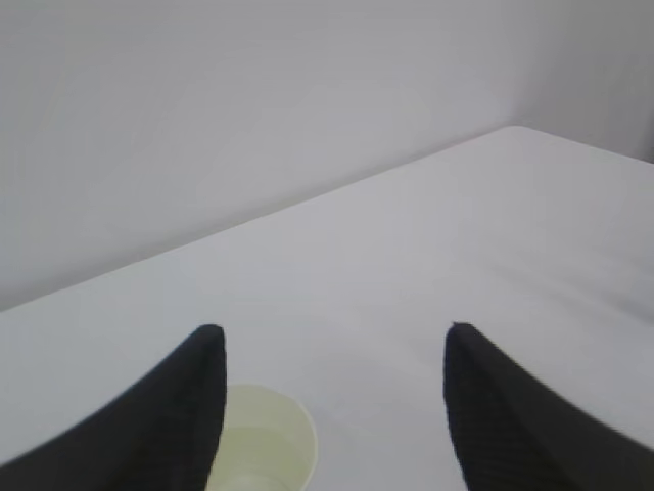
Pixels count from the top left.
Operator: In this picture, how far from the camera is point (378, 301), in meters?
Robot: approximately 0.459 m
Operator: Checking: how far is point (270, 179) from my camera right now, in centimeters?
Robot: approximately 58.8 cm
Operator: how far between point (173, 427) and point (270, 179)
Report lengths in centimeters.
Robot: approximately 51.2 cm
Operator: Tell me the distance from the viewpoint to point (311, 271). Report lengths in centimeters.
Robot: approximately 49.6 cm
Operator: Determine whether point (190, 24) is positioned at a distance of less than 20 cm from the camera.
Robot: nope
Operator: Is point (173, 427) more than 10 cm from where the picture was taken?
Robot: nope
